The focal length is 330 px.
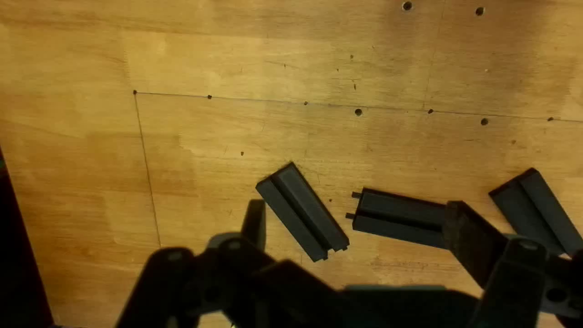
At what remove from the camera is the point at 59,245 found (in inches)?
22.22

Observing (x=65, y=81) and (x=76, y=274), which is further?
(x=76, y=274)

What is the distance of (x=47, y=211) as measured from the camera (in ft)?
1.767

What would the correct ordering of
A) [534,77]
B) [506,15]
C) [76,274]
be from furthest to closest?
[76,274]
[534,77]
[506,15]

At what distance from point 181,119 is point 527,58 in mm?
437

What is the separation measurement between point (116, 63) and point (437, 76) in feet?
1.334

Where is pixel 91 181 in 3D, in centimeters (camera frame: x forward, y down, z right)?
(50.9, 2.3, -30.7)

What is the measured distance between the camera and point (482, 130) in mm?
430

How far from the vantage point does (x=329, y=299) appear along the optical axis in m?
0.083

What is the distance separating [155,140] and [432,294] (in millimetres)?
451

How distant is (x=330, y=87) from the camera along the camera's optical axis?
0.423 metres

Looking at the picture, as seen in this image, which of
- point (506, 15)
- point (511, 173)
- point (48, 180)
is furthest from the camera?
point (48, 180)

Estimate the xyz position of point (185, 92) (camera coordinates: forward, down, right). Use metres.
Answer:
(0.442, -0.097, -0.142)

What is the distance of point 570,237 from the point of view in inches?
18.35

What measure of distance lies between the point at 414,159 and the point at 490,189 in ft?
0.380

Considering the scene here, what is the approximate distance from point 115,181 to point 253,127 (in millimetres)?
234

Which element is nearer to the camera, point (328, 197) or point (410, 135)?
point (410, 135)

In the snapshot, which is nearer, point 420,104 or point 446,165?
point 420,104

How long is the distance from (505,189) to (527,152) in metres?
0.054

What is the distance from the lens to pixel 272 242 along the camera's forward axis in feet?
1.723

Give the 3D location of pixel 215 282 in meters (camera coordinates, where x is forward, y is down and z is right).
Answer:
(0.111, 0.039, -0.026)

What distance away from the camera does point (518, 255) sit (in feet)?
0.361

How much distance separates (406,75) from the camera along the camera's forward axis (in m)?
0.410
